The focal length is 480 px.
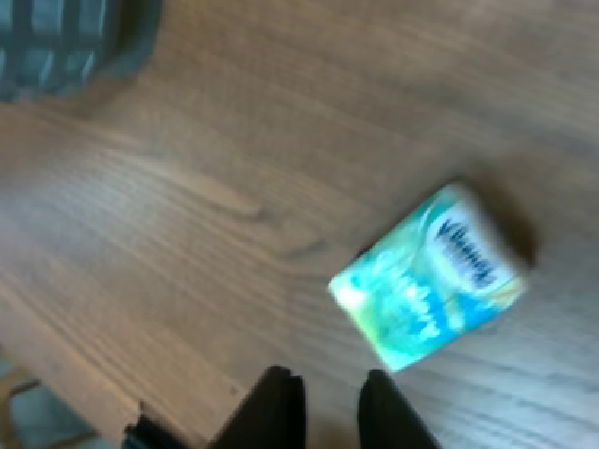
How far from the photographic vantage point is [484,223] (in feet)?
0.60

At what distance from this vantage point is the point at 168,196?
305 mm

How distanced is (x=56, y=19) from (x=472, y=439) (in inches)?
10.90

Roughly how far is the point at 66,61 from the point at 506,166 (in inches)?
8.23

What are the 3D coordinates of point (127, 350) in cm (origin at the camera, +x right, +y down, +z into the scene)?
(-13.0, 9.6, 36.7)

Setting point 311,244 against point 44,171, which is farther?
point 44,171

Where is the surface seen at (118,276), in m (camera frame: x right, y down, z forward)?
(-0.131, 0.038, 0.352)

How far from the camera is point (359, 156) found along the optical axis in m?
0.23

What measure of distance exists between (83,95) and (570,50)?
293 mm

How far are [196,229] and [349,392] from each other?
0.13 m

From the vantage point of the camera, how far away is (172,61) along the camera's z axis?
0.914ft

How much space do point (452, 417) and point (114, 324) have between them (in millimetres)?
257

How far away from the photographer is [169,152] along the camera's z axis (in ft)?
0.97

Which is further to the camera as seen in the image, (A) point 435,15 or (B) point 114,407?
(B) point 114,407

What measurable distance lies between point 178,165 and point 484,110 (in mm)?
182

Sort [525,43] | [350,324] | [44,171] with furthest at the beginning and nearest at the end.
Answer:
[44,171] → [350,324] → [525,43]

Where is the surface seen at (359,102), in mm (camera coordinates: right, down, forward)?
(28, -57, 223)

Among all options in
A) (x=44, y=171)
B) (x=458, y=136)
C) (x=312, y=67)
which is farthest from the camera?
(x=44, y=171)

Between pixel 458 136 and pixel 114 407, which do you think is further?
pixel 114 407

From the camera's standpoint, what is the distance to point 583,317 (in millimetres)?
190

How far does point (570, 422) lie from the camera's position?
0.20 metres

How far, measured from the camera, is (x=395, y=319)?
0.671ft

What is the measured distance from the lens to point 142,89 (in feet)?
0.97
